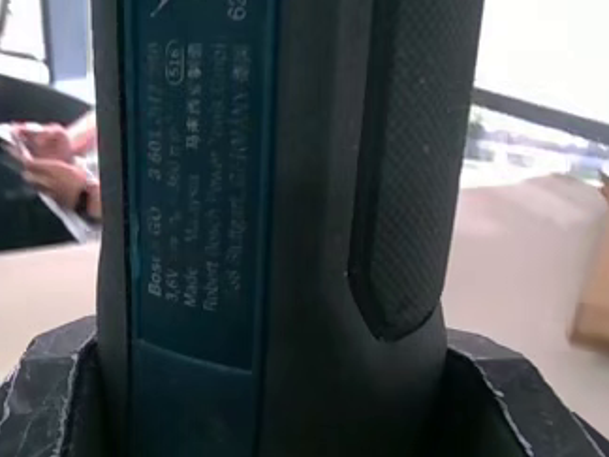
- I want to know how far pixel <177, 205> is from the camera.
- The camera is 6.2 cm from pixel <177, 205>.
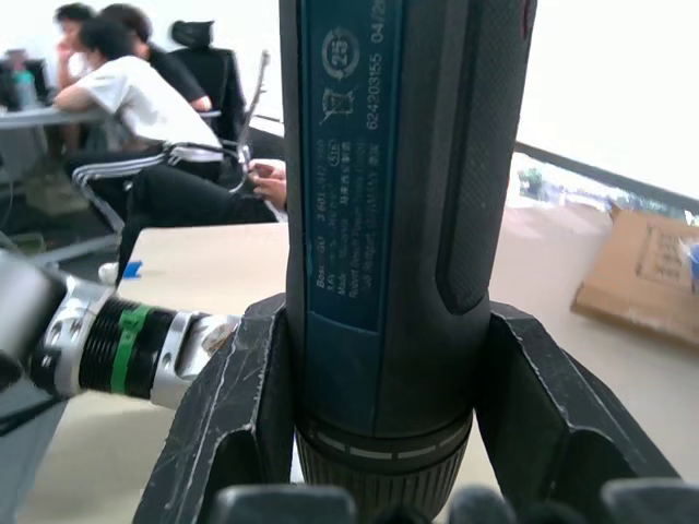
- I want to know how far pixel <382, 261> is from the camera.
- The camera is 6.2 cm from pixel <382, 261>.
